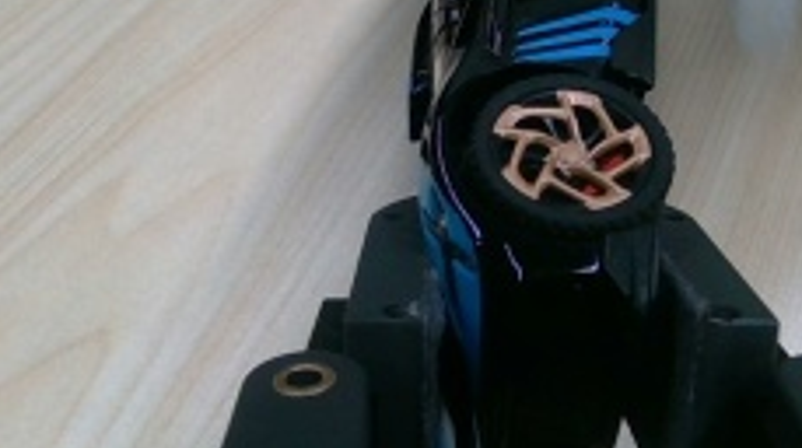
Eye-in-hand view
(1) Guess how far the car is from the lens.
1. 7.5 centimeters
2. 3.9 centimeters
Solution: 1
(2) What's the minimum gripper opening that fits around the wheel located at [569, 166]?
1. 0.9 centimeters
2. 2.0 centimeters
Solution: 2
